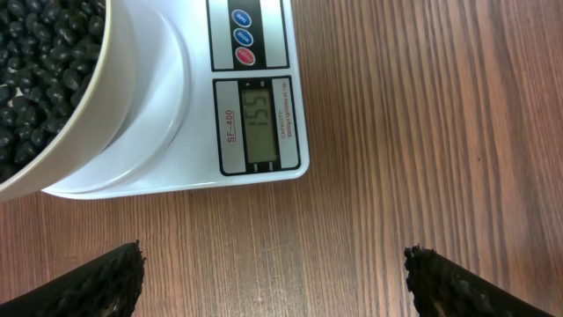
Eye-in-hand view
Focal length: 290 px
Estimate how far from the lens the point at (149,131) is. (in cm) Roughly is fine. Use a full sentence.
Along the camera's viewing axis, the point at (149,131) is 18 centimetres out.
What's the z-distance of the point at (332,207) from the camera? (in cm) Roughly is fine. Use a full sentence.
The estimated depth of the point at (332,207) from the camera is 21 centimetres.
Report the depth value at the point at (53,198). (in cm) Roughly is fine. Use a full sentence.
The z-distance from the camera to the point at (53,198) is 21 centimetres.
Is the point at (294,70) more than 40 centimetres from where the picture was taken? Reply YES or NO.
NO
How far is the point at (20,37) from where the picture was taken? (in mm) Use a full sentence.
From the viewpoint of this photo, the point at (20,37) is 165 millimetres away.
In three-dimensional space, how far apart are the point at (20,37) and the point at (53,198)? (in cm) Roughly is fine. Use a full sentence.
The actual distance between the point at (20,37) and the point at (53,198) is close to 11 centimetres.
